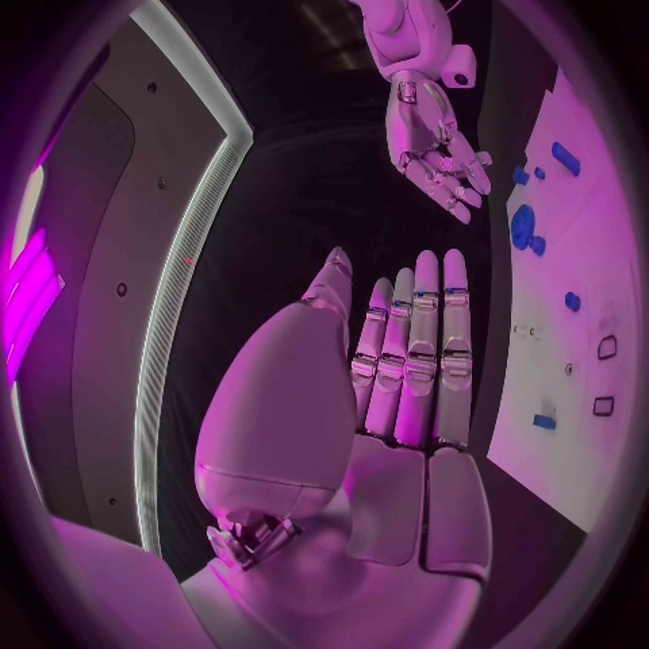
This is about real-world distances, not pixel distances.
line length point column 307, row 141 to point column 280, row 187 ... 31.4 cm.
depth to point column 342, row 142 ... 78.3 cm.
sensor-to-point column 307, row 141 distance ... 88.8 cm.
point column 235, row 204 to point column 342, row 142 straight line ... 71.8 cm.
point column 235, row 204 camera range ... 100.3 cm.
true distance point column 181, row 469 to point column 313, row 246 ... 123.4 cm.
